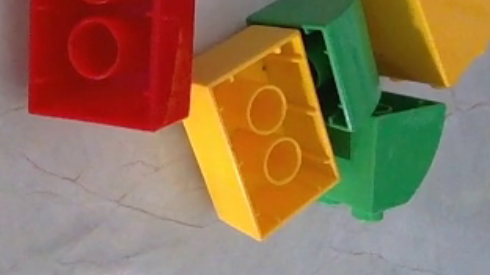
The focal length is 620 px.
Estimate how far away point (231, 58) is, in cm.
15.7
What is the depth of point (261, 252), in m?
0.196
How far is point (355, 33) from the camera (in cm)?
16.2
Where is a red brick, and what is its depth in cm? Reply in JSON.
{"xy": [112, 10], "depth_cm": 13.0}
